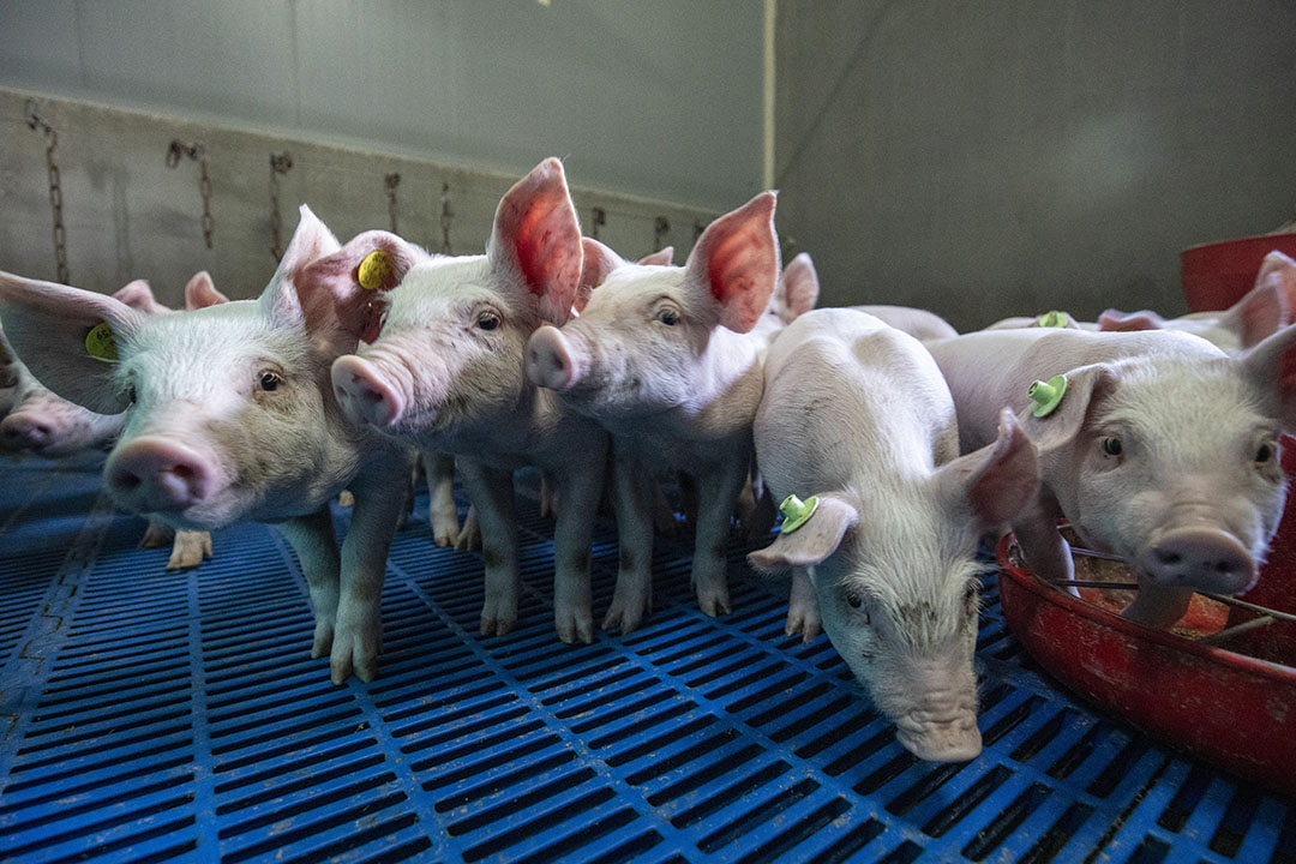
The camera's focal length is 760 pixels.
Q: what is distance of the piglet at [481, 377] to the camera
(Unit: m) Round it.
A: about 0.63 m
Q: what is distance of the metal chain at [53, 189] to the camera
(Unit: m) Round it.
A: about 1.30 m
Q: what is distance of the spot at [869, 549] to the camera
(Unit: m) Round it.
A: about 0.57 m
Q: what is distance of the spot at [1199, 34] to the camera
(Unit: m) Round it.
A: about 1.25 m
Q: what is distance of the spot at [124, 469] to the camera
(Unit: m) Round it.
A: about 0.51 m
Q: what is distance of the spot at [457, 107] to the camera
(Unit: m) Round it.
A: about 1.61 m
